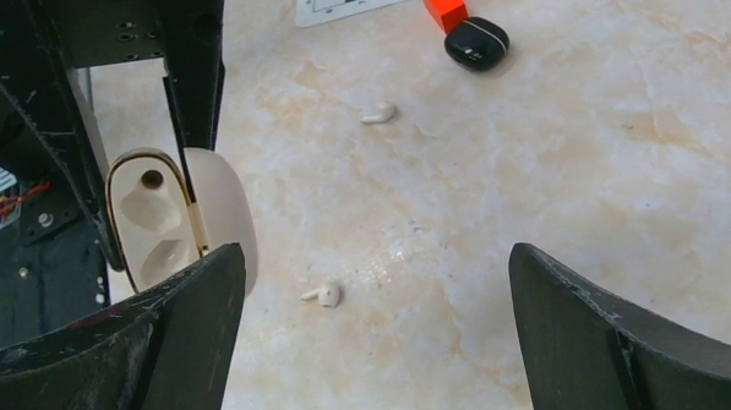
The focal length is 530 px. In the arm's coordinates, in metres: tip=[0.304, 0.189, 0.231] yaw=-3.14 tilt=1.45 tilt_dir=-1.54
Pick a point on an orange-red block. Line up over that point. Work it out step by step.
Orange-red block: at (443, 3)
Going straight down, the gripper lands at: (480, 404)
Offset right in the image: about 0.003 m
Offset up in the image: about 0.335 m
Image right, in the arm's axes = (cos(yaw), sin(yaw)) = (cos(-3.14), sin(-3.14)) = (-1.000, -0.002)
Image up, in the arm's axes = (-sin(yaw), cos(yaw)) = (0.002, -1.000)
Move = offset right * image right + offset up * image up = 0.003 * (-1.000, -0.002) + 0.335 * (0.002, -1.000) = (-0.002, -0.335) m
New position = tip + move = (0.304, 0.189) + (-0.002, -0.335) = (0.302, -0.146) m
Length of the move = sqrt((-0.002)^2 + (-0.335)^2) = 0.335 m
Lined up to begin with (within 0.02 m)? 0.335 >= 0.02, so no
